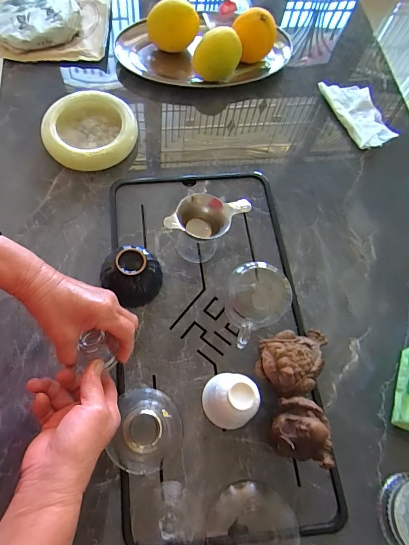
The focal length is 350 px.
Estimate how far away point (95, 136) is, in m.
0.57
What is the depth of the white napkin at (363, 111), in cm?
63.3
